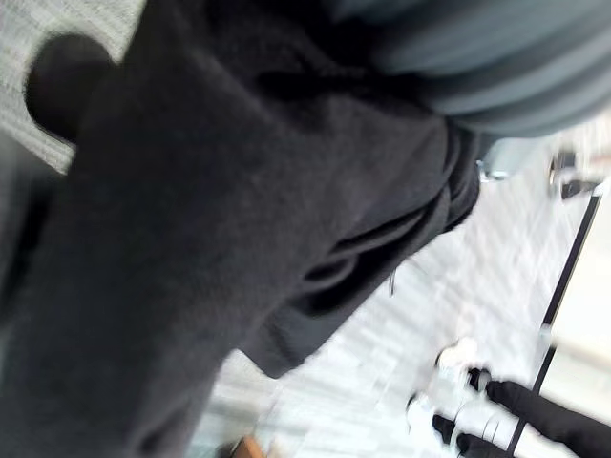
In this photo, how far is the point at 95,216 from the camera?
6.0cm

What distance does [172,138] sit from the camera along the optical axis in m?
0.058

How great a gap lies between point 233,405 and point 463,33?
0.912m

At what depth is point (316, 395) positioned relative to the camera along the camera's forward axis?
941 mm

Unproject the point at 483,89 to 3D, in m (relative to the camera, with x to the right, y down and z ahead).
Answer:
(0.037, -0.032, 0.063)

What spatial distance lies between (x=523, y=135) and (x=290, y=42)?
0.065 m

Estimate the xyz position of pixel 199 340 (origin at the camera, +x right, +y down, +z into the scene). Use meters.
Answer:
(-0.024, 0.022, 0.062)

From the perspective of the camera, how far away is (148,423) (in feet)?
0.202

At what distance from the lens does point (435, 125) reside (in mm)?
69

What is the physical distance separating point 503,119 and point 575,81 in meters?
0.015

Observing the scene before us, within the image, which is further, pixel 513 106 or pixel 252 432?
pixel 252 432

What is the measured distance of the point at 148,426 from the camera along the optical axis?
0.203 feet

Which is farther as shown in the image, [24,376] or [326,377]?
[326,377]

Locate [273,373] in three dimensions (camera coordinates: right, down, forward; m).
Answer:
(-0.016, 0.055, 0.116)

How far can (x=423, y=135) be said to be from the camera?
6.8cm

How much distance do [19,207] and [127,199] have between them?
5.3 centimetres

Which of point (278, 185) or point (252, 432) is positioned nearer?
point (278, 185)

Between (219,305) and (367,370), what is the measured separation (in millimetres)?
1116

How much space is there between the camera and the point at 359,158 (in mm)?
62

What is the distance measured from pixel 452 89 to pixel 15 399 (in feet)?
0.385

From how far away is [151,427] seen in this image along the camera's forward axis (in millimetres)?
64
